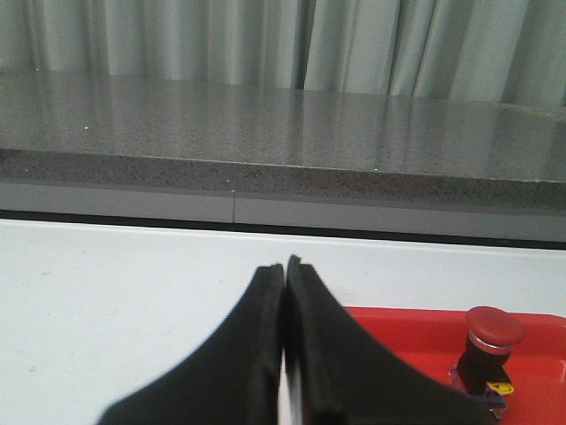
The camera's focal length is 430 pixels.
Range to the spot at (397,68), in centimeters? About 102.6cm
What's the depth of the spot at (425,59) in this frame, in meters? About 1.010m
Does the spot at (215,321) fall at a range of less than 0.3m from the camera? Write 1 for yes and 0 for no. 0
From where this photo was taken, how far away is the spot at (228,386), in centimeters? About 6.5cm
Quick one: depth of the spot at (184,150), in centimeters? About 56.7cm
